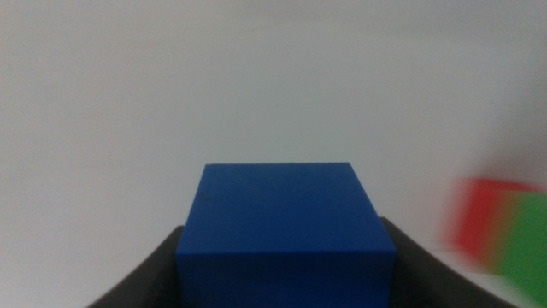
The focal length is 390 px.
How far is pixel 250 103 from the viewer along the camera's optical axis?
261mm

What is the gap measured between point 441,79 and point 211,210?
0.673 ft

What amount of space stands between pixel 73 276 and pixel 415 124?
0.26 metres

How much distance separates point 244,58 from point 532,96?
0.20m

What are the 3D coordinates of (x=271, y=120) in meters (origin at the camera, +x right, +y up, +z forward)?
(-0.004, 0.024, 0.264)

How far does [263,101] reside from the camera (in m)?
0.26

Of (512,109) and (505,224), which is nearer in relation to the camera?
(505,224)

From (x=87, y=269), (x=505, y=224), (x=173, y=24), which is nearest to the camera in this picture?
(x=505, y=224)

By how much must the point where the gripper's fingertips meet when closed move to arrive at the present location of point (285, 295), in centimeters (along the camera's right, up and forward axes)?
(-0.2, -0.8, -1.8)

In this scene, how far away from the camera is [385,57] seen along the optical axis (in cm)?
25.8

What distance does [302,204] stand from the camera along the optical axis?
0.12 m

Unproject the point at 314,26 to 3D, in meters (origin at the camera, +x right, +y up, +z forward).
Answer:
(0.024, 0.084, 0.253)

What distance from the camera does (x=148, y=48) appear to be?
25.2 cm

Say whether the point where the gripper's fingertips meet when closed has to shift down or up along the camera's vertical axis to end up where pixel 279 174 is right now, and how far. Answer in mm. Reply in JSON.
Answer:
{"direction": "up", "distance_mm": 21}

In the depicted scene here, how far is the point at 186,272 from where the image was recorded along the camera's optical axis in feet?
0.32

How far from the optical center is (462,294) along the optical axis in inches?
2.94

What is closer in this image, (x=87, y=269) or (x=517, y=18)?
(x=517, y=18)

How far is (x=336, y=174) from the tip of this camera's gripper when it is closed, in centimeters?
10.2

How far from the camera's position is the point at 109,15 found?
0.25 metres

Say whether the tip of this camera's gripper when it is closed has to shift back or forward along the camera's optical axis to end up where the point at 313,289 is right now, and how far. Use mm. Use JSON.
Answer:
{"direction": "back", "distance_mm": 19}

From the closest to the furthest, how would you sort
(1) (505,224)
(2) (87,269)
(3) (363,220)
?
(3) (363,220)
(1) (505,224)
(2) (87,269)

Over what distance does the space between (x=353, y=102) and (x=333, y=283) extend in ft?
0.59

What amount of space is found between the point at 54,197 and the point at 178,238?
20.2 cm

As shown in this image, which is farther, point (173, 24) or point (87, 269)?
point (87, 269)

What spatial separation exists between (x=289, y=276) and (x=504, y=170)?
235 mm

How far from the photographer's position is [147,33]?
0.821 feet

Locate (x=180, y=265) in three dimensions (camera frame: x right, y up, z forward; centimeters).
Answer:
(-2.4, -2.7, 9.5)
